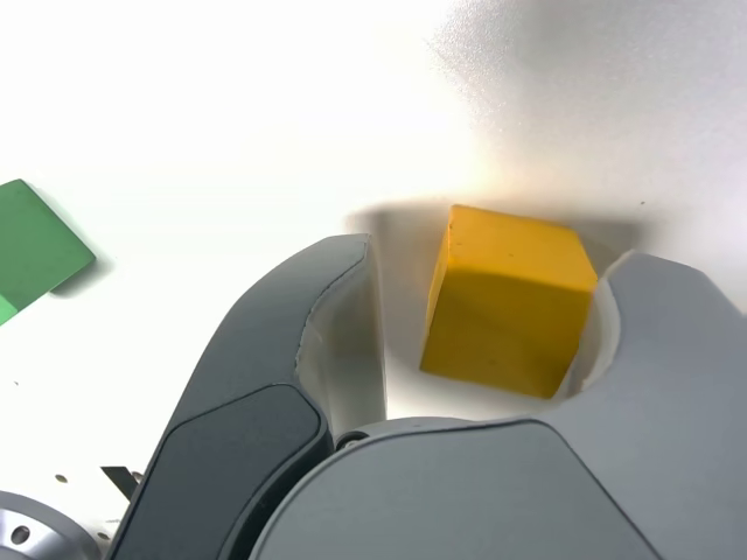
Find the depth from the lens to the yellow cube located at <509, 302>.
0.112 m

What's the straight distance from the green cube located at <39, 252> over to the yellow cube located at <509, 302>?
0.171 m

